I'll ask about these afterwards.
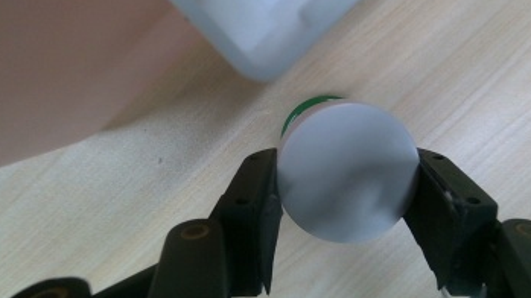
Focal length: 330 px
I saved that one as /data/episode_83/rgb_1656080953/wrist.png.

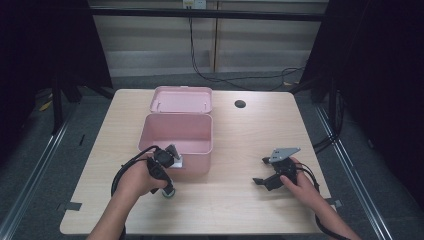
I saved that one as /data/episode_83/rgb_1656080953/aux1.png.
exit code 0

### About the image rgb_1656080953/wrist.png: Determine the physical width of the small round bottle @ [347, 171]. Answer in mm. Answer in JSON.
{"result_mm": 40}

